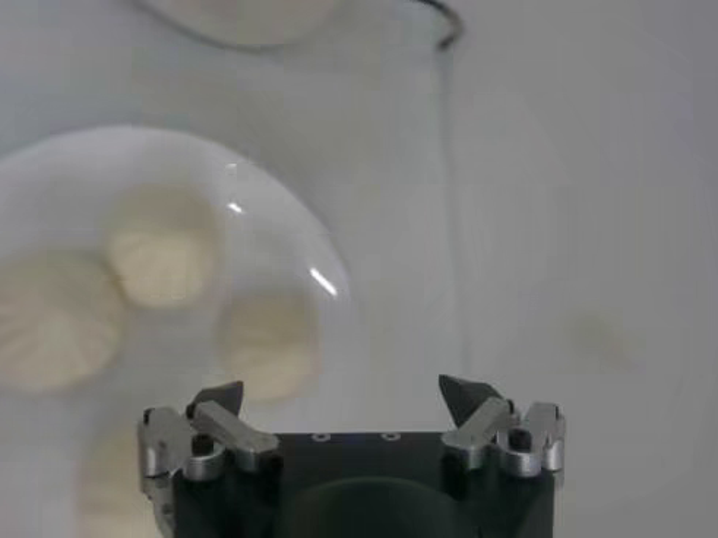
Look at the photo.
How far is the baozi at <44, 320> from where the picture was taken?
Somewhere near 0.27 metres.

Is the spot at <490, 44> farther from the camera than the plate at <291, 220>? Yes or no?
Yes.

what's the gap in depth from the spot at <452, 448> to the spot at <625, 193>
The spot at <625, 193> is farther by 0.27 metres.

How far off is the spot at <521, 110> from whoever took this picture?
0.51 metres or so.

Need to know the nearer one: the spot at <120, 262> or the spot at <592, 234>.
the spot at <120, 262>

